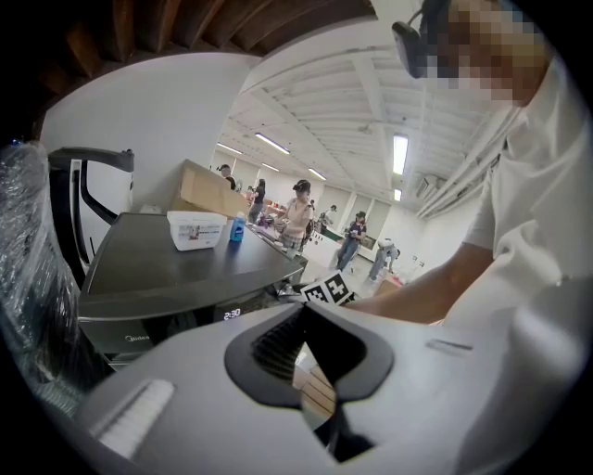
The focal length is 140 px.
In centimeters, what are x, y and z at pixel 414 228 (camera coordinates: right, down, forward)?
(371.4, -22.6, 375.1)

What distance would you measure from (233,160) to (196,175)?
5.125m

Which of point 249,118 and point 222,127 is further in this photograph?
point 249,118

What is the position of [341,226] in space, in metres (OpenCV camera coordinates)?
(1.449, -0.307, 4.695)

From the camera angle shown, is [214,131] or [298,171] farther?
[298,171]

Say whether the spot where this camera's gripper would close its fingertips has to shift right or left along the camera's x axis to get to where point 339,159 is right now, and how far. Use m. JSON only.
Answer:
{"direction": "right", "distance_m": 1.129}

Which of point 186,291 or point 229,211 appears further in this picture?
point 229,211

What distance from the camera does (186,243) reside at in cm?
32.4

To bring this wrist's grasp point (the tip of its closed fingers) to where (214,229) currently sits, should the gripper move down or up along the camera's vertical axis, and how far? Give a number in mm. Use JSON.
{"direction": "up", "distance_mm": 72}

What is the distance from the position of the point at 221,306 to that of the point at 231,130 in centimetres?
509.6

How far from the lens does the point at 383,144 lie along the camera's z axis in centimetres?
178.0

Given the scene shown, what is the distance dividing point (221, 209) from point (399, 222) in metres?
4.937

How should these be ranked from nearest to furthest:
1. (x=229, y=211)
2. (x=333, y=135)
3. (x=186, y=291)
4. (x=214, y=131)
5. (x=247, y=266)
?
(x=186, y=291)
(x=247, y=266)
(x=229, y=211)
(x=214, y=131)
(x=333, y=135)

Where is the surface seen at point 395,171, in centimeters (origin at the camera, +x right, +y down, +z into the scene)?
(178.6, -120.7, 217.0)

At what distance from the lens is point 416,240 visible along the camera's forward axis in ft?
12.114

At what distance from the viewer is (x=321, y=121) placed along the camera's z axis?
2.143 m

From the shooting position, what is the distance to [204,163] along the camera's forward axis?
123.4cm

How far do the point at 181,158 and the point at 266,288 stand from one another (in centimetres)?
153.2

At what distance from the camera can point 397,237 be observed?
157.75 inches

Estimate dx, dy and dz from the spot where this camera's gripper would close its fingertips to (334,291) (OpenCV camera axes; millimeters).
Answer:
(65, 65, 169)

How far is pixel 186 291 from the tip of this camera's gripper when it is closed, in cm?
26.5

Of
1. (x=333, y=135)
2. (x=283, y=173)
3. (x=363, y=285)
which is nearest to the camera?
(x=333, y=135)

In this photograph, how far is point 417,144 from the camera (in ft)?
4.672

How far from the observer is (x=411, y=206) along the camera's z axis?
12.416ft

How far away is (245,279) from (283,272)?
0.429 ft

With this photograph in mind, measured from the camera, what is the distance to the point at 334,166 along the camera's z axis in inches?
161.08

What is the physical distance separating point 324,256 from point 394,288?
1.776 meters
